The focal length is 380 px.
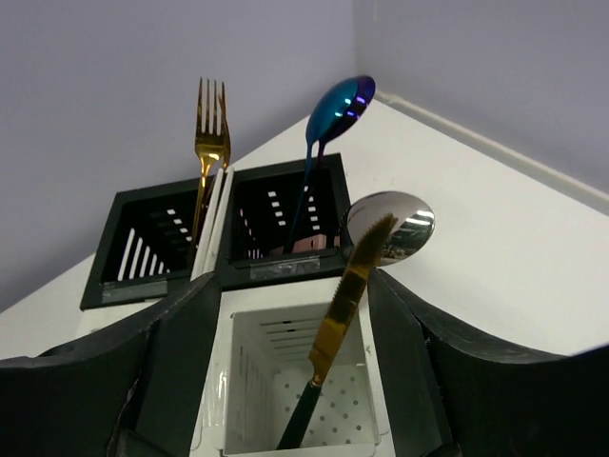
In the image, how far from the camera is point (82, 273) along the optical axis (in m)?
0.442

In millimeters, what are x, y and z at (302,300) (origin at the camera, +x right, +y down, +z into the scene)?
(-3, 41, 223)

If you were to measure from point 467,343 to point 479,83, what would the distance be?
464 millimetres

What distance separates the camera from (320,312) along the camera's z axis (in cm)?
22.8

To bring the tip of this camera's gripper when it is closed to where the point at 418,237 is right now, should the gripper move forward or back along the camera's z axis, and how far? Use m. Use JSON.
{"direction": "forward", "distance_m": 0.039}

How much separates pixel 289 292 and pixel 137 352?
0.498ft

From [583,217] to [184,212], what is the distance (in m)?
0.390

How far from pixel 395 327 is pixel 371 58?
0.548m

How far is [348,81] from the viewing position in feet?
0.878

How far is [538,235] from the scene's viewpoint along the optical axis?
1.226ft

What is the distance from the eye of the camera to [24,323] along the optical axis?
0.408 m

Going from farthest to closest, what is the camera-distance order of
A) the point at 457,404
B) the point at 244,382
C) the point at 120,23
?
the point at 120,23 > the point at 244,382 > the point at 457,404

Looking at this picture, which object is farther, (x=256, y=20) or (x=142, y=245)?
(x=256, y=20)

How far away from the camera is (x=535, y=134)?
434 millimetres

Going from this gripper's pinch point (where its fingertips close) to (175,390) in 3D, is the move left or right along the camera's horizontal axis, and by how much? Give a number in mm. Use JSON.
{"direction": "left", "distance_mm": 29}

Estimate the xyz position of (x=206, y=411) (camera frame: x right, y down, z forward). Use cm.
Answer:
(-5.1, 9.2, 19.0)

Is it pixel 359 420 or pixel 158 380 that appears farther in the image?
pixel 359 420

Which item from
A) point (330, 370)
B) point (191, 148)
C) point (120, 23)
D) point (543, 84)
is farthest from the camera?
point (191, 148)

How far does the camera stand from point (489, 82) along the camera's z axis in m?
0.442

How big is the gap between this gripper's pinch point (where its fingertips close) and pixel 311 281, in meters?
0.083

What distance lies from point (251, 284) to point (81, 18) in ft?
1.003

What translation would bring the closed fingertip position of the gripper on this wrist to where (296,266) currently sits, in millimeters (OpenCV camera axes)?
(-1, 2, 87)

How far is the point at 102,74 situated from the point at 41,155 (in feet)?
0.342

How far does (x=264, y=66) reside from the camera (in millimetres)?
491

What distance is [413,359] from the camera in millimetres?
86

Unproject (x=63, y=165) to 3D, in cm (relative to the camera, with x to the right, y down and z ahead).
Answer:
(-26.2, -7.1, 40.1)
